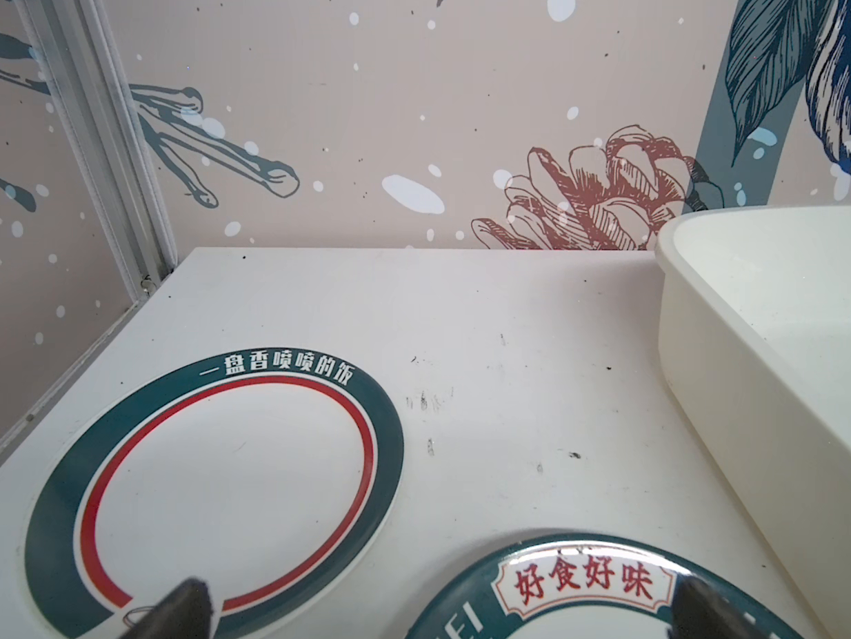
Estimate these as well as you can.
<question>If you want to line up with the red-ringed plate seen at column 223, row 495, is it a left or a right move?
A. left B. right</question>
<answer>A. left</answer>
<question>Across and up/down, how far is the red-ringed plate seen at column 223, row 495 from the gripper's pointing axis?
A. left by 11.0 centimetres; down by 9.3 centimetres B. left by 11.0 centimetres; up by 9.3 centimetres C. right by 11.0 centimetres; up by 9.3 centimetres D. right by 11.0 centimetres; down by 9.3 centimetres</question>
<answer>A. left by 11.0 centimetres; down by 9.3 centimetres</answer>
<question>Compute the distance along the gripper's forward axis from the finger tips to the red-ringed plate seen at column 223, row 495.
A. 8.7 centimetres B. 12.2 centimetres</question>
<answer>B. 12.2 centimetres</answer>
